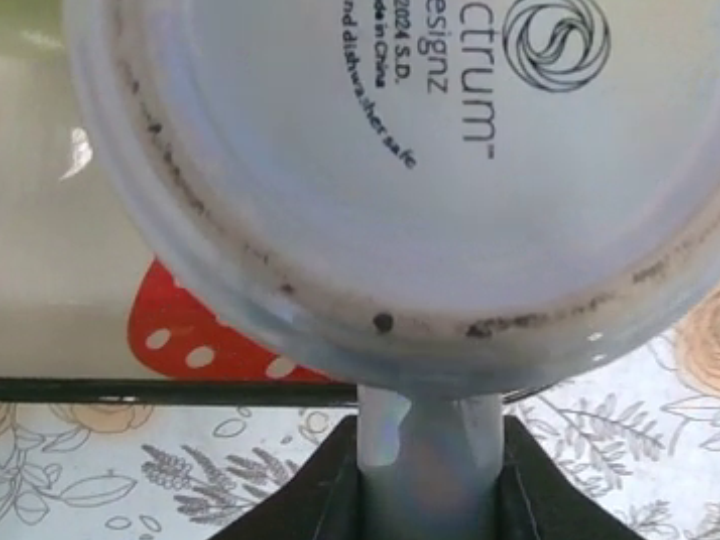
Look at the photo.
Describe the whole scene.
A gripper with dark fingers holds a pale ceramic mug by its handle, with the printed base facing the camera. Behind it is a cream-coloured surface with a dark rim and a red, white-spotted design. Underneath is a white covering patterned with leaves and peach-coloured flowers.
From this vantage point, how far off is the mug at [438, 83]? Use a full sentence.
The camera sees the mug at [438, 83] at a depth of 91 millimetres.
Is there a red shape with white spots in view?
Yes, a red shape with white spots is partly visible.
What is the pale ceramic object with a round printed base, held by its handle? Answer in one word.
Mug
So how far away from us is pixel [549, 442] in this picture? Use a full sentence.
Measured from the camera, pixel [549, 442] is 239 millimetres away.
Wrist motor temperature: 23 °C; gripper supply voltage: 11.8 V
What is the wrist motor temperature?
The wrist motor temperature is 23 °C.
